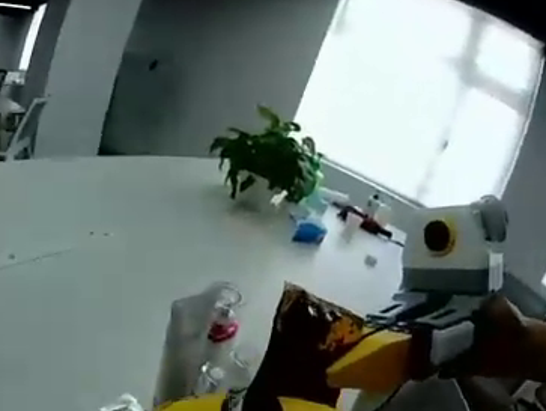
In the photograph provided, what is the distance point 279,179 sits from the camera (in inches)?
43.15

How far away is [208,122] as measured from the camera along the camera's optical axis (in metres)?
3.052

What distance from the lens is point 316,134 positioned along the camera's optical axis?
2689 millimetres

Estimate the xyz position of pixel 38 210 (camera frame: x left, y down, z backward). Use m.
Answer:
(0.552, -0.011, -0.608)

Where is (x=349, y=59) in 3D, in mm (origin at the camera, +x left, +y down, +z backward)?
(-663, -1264, -2482)

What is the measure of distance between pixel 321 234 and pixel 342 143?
1.722 meters

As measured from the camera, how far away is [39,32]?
7.159 feet

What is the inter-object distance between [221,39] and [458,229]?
327.0 centimetres

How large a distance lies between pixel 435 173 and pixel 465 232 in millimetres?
2373

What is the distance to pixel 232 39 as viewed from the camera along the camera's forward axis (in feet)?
9.440

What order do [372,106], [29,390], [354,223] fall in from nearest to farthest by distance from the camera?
[29,390], [354,223], [372,106]

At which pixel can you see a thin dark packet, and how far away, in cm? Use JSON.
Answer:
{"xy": [307, 333], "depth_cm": 13.3}

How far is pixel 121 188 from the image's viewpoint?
0.894 m

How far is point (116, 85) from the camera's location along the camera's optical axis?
3528 millimetres

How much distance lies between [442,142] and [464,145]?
0.177m

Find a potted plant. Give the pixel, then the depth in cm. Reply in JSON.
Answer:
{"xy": [271, 161], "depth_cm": 108.0}

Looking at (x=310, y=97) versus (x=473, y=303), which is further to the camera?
(x=310, y=97)

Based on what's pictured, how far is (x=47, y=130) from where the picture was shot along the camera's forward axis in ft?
7.741

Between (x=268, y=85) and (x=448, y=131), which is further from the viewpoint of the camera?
(x=268, y=85)
